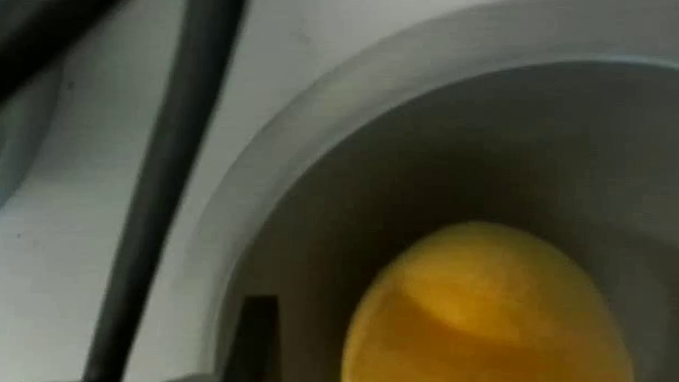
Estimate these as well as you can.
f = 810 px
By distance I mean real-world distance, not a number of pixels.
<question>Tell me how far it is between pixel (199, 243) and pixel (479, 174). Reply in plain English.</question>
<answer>Straight-line distance, pixel (199, 243) to pixel (479, 174): 5.9 centimetres.</answer>
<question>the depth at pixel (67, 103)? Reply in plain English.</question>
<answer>The estimated depth of pixel (67, 103) from the camera is 17.1 centimetres.</answer>
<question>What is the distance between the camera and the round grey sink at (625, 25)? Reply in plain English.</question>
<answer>The distance between the camera and the round grey sink at (625, 25) comes out to 13.5 centimetres.</answer>
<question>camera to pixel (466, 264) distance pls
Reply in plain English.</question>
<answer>The distance from the camera to pixel (466, 264) is 14.1 centimetres.</answer>
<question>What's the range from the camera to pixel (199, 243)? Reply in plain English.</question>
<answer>Looking through the camera, pixel (199, 243) is about 16.6 centimetres away.</answer>
